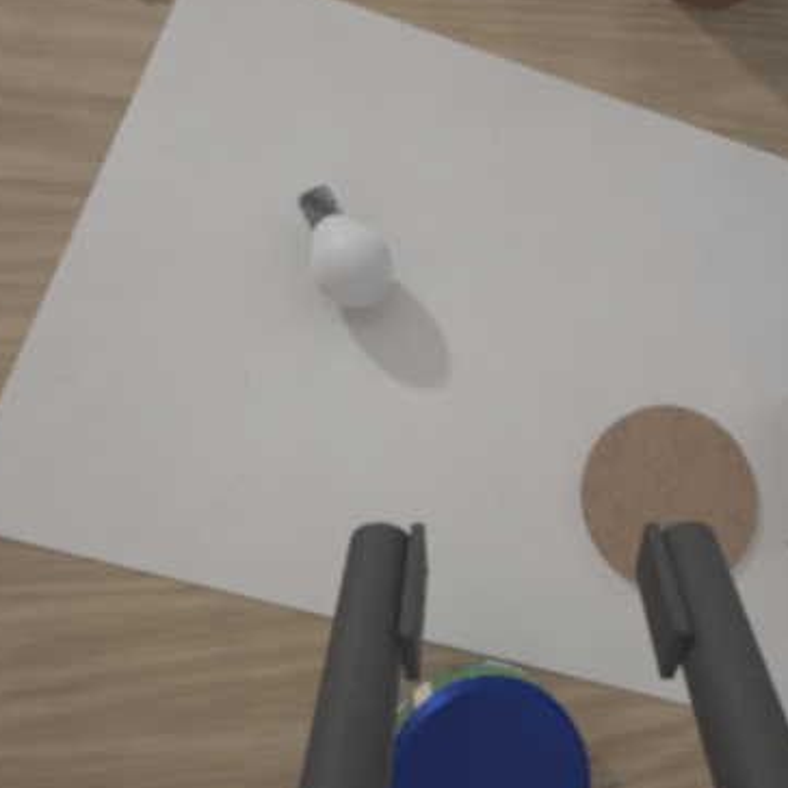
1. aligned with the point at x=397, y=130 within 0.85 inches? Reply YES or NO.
NO
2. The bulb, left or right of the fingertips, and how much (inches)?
2.7 inches left
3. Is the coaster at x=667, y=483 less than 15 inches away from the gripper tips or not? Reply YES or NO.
YES
